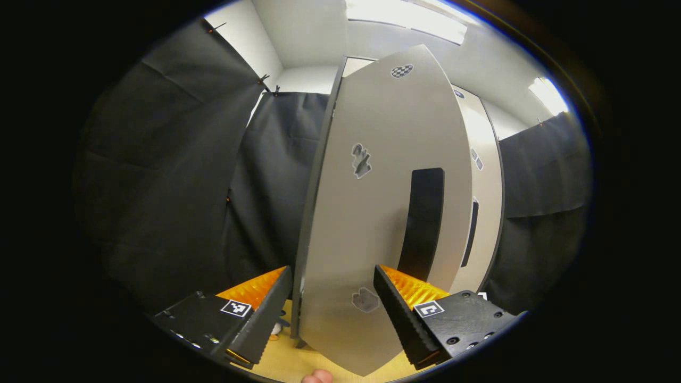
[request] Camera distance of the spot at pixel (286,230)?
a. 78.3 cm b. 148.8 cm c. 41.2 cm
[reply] a.
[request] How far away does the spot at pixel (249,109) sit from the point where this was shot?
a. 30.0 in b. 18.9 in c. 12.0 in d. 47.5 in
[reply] a.
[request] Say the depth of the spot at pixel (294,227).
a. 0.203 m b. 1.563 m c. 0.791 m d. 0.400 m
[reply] c.
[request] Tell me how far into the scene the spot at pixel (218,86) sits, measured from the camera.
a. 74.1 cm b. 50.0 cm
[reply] b.
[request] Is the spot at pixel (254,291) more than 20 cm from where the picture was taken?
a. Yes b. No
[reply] b.
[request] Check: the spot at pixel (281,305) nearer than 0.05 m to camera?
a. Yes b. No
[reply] b.
